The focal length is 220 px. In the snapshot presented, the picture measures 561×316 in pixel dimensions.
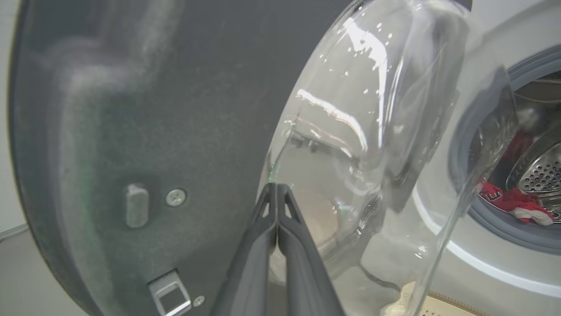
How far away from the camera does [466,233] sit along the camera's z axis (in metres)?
0.382

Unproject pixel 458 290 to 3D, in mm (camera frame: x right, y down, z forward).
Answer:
(350, 268, 404)

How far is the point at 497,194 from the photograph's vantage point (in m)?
0.393

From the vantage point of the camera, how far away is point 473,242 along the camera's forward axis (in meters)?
0.379

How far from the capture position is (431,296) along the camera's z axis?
401 mm

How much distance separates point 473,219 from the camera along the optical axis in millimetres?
368

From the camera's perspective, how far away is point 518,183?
36.3cm

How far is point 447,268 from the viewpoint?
40.4 cm

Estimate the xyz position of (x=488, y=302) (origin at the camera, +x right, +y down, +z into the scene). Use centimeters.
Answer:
(39.0, 27.7, 37.4)

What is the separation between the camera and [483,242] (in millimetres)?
370

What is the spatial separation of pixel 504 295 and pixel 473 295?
0.160 ft

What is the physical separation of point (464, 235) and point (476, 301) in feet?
0.454

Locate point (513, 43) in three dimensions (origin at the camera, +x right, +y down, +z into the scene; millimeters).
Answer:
(315, -151, 268)

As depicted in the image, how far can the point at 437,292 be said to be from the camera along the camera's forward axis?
0.431 metres
